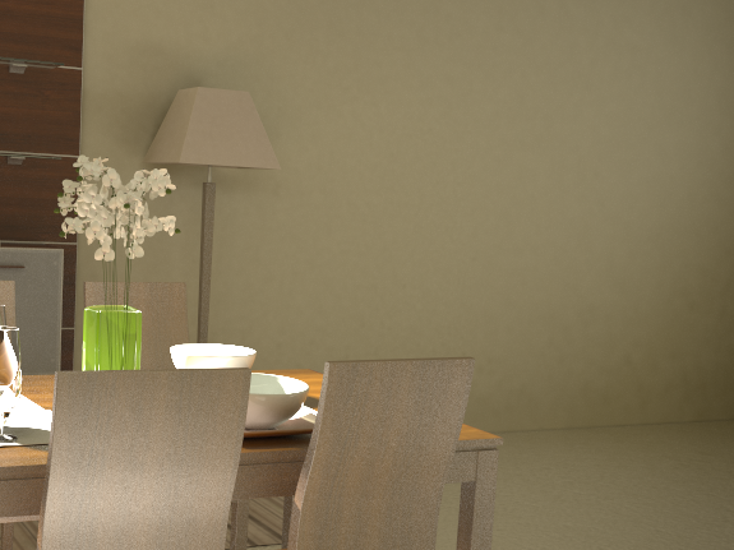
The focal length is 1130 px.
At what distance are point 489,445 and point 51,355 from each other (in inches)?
110

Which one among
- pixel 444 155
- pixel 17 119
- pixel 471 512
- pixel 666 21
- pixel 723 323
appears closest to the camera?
pixel 471 512

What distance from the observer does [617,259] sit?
23.0 feet

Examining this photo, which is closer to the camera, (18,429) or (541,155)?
(18,429)

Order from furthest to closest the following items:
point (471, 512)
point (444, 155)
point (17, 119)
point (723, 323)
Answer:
point (723, 323), point (444, 155), point (17, 119), point (471, 512)

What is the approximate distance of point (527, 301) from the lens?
6706mm

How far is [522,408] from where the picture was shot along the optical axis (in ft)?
22.2

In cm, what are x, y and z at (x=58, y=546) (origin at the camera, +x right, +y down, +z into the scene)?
(-55, 48, 195)

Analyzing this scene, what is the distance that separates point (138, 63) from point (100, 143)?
43 centimetres

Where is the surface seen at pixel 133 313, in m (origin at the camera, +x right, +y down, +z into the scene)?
(-0.55, 0.09, 2.62)

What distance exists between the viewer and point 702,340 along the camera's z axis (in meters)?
7.44

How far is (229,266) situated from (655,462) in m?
2.53

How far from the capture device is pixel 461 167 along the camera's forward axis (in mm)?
6386

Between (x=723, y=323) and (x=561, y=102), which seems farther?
(x=723, y=323)

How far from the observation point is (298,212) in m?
5.90

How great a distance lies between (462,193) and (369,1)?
3.83 feet

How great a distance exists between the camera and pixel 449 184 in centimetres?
636

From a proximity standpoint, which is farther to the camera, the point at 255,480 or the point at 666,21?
the point at 666,21

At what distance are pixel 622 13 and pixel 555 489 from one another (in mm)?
2971

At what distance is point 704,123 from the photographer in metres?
7.26

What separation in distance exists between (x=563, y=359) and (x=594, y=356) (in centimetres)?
24

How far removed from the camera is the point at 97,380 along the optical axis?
188 centimetres

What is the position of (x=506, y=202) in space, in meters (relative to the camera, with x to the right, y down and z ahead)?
(0.79, -0.41, 6.56)
